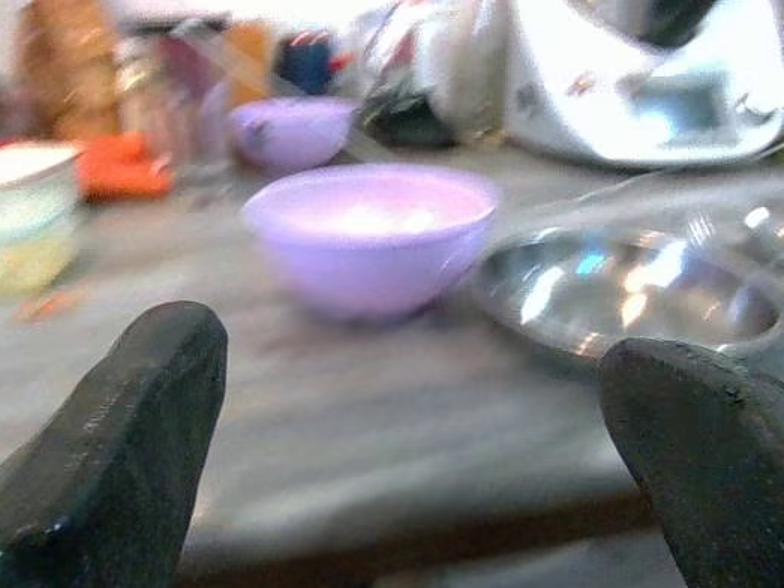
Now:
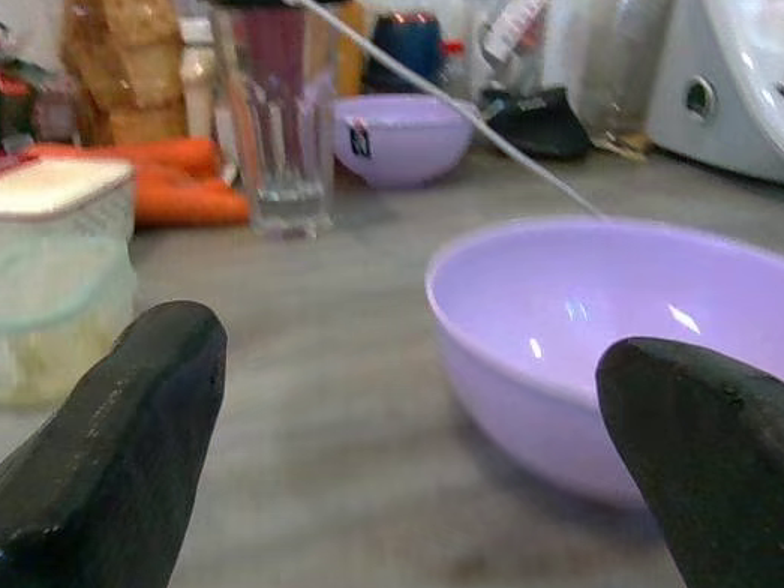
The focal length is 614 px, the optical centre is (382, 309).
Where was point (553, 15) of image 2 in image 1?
[423, 36]
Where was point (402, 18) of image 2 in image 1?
[298, 40]
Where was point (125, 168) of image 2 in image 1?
[69, 154]
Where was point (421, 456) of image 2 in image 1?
[257, 308]
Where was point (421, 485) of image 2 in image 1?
[253, 319]
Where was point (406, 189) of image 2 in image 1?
[299, 173]
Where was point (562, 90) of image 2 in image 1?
[425, 95]
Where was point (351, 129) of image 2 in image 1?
[250, 125]
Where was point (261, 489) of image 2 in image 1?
hidden
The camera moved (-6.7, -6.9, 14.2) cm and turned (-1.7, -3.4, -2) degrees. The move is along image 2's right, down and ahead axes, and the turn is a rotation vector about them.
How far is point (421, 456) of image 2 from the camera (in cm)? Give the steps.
Same point in image 1: (257, 308)
Lens distortion: small
With the camera's turn undone = (257, 308) rotated by (1.7, 3.4, 2) degrees = (295, 286)
Disparity in y = 286 - 456 = -170 px
Pixels from centre = 286 - 309 = -23 px
Depth = (focal length · move down - pixels from centre · move ahead) / disparity = (614 · (-6.9) - (-23) · 14.2) / (-170) = (-4236.6 - (-326.6)) / (-170) = -3910 / (-170) = 23.0 cm
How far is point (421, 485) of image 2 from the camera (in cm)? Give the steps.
Same point in image 1: (253, 319)
Lens distortion: small
With the camera's turn undone = (253, 319) rotated by (1.7, 3.4, 2) degrees = (291, 297)
Disparity in y = 297 - 485 = -188 px
Pixels from centre = 297 - 309 = -12 px
Depth = (focal length · move down - pixels from centre · move ahead) / disparity = (614 · (-6.9) - (-12) · 14.2) / (-188) = (-4236.6 - (-170.4)) / (-188) = -4066.2 / (-188) = 21.6 cm
